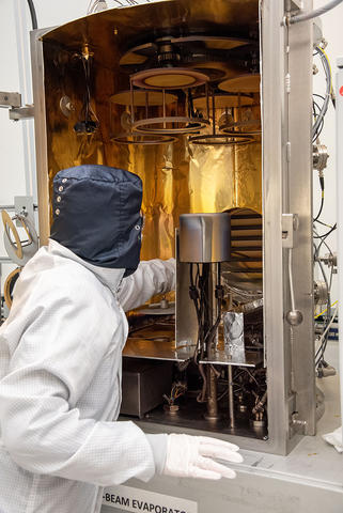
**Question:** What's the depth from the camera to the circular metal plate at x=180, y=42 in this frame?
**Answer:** 2.81 metres.

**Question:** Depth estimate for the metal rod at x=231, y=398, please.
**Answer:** 2.68 metres.

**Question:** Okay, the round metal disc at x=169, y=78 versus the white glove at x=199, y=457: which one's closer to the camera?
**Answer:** The white glove.

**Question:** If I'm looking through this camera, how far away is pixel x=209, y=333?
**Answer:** 2.74 metres.

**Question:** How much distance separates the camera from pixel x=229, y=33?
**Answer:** 2.86 metres.

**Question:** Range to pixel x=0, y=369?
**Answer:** 2.30 metres.

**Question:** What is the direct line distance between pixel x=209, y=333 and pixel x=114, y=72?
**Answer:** 1.06 metres.

